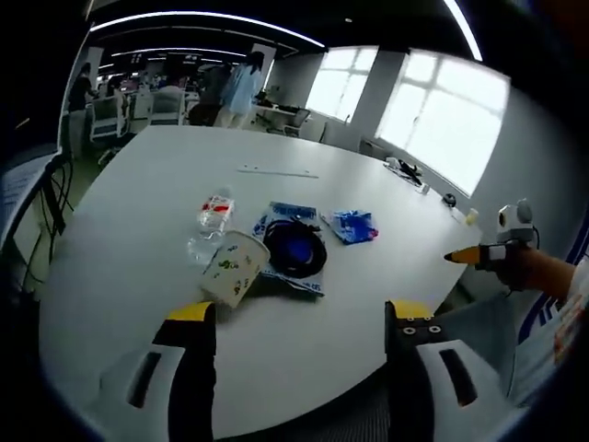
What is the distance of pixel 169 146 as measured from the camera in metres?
0.557

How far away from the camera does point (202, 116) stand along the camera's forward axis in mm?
2185

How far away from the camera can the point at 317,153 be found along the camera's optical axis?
1005mm

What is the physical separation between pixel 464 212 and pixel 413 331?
2.503 m

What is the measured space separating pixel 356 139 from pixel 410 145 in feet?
3.610

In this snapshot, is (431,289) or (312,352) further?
(431,289)

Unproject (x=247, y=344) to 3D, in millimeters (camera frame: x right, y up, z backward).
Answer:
(-62, -147, -186)

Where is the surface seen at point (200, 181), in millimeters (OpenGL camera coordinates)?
(-252, 93, -434)

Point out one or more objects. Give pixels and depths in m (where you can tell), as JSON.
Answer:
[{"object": "tipped paper cup", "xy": [235, 266], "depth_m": 0.200}, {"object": "blue wipes pack", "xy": [353, 225], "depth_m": 0.464}, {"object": "clear water bottle", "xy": [211, 221]}, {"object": "coiled black cable", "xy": [294, 246]}]

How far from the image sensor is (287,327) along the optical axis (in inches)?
8.73

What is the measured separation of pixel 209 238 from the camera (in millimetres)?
247

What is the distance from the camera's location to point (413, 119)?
221.9 centimetres

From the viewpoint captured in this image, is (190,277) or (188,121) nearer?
(190,277)

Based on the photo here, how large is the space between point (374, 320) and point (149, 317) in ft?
1.053

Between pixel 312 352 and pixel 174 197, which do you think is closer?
pixel 312 352

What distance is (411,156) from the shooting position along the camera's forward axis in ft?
7.603

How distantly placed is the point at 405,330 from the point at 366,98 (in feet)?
12.399

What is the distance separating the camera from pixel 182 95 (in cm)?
172.4
